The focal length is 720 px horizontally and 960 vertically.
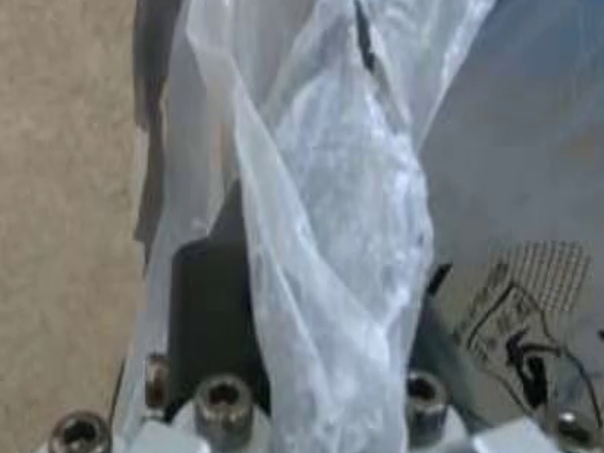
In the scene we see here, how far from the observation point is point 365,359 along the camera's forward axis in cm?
10.0

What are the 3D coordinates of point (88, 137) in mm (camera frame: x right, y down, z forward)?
(-154, -49, 502)

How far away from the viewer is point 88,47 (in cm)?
53.3

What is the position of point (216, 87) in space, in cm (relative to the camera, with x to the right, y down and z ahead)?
(-1.6, -1.9, 13.2)

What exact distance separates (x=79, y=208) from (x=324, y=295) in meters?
0.408

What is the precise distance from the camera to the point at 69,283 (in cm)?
45.6

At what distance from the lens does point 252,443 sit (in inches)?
3.96

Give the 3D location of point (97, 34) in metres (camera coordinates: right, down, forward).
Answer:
(-0.158, -0.112, 0.540)

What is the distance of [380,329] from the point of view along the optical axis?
102mm

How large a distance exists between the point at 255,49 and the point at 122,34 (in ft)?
1.461

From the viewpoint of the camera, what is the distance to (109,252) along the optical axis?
47.0 centimetres

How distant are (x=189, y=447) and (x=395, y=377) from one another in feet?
0.100

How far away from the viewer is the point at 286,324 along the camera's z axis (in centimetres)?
10.2

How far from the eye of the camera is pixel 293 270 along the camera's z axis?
0.104 meters

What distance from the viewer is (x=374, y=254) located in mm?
105
